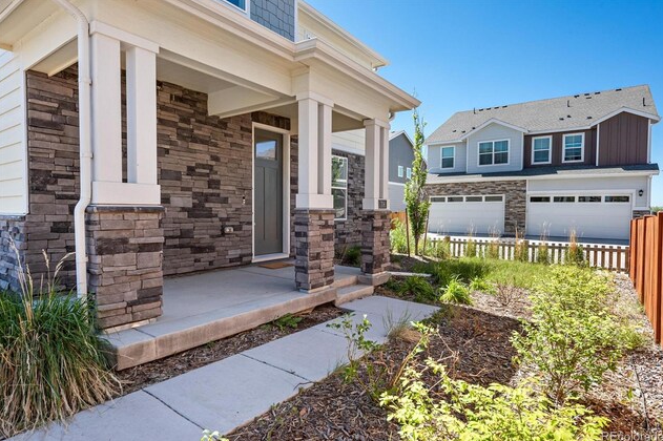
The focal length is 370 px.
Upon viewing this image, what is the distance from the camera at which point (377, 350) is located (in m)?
3.38

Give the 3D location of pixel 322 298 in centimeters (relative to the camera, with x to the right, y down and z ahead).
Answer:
(-13, 107, 501)

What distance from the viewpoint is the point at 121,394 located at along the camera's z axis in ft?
8.87

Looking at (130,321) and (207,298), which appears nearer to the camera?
(130,321)

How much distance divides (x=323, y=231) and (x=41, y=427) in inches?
137

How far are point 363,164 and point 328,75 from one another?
504 cm

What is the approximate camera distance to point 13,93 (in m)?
4.48

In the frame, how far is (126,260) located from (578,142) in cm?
2005

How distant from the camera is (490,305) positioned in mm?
5705

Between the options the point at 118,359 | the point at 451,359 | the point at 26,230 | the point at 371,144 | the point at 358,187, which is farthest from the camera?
the point at 358,187

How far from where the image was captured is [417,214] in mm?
9663

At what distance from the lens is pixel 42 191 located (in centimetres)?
435

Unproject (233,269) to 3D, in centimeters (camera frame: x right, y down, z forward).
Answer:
(-173, 86, 652)

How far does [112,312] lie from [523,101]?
75.9 feet

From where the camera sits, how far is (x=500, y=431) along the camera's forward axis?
158cm

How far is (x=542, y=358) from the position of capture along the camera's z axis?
9.89ft

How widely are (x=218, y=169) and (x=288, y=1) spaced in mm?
3550

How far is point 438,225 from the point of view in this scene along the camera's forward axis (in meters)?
20.2

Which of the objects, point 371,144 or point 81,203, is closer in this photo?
point 81,203

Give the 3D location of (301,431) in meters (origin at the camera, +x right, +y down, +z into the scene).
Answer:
(-0.19, 1.33, 2.33)

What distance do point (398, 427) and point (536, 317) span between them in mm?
1878

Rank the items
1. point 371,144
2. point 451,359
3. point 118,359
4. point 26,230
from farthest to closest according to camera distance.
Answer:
1. point 371,144
2. point 26,230
3. point 451,359
4. point 118,359

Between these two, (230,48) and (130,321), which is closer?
(130,321)
